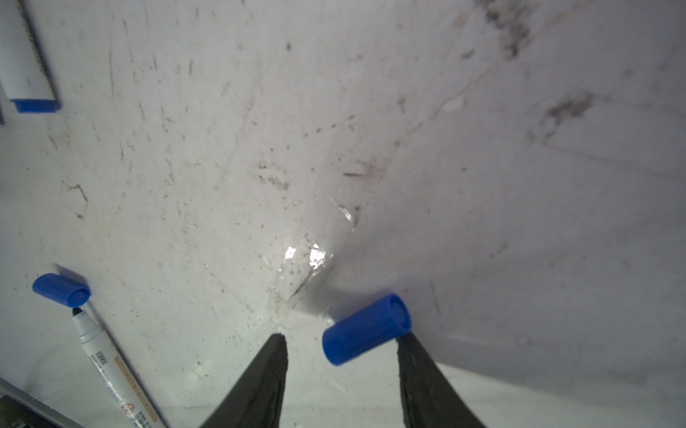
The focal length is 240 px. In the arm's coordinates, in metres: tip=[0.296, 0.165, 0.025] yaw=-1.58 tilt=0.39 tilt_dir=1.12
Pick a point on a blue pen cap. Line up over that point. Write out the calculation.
Blue pen cap: pixel (382, 321)
Spot straight below the gripper: (336, 344)
Error right in the image ≈ 0.018 m
Error up in the image ≈ 0.014 m
Image right, in the arm's axes = (cos(yaw), sin(yaw)) = (cos(-1.58), sin(-1.58)) = (-0.009, -1.000)
Image up, in the arm's axes = (-sin(yaw), cos(yaw)) = (1.000, -0.009)
Move = error right × image right + error up × image up = 0.018 × (-0.009, -1.000) + 0.014 × (1.000, -0.009) = (0.014, -0.018) m
New position = tip + move = (0.296, 0.165) + (0.014, -0.018) = (0.310, 0.147) m
Length of the move = √(0.014² + (-0.018)²) = 0.023 m
Lined up before the move (within 0.02 m)? 0.023 ≥ 0.02, so no
